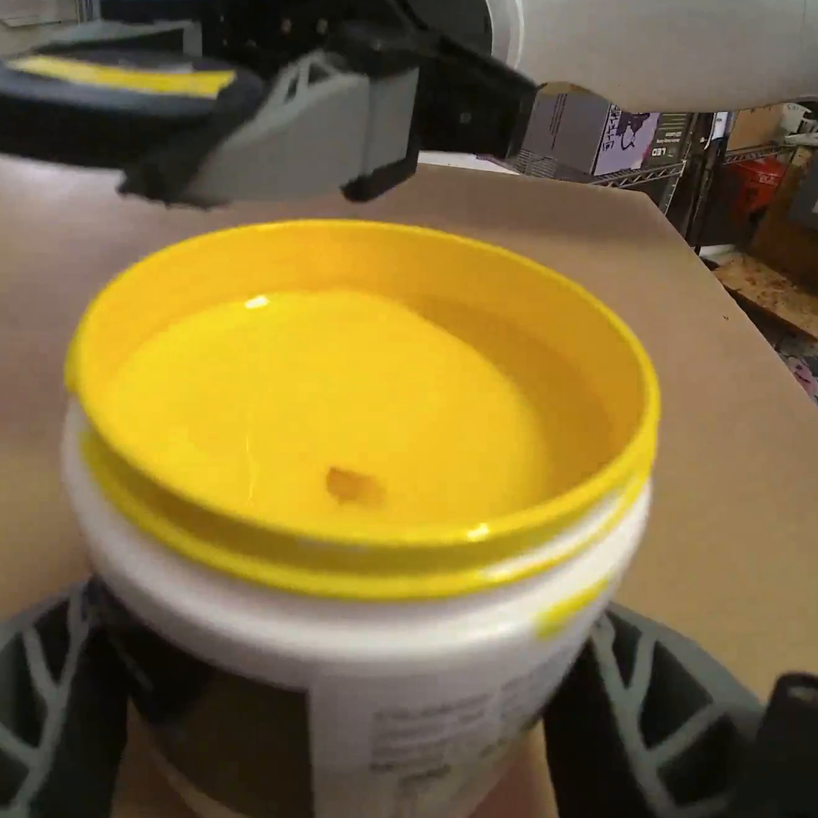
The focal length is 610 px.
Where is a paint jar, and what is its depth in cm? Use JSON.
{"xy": [317, 631], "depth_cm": 5.9}
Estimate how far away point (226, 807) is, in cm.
8.5
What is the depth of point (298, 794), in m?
0.075
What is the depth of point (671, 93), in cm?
26.3
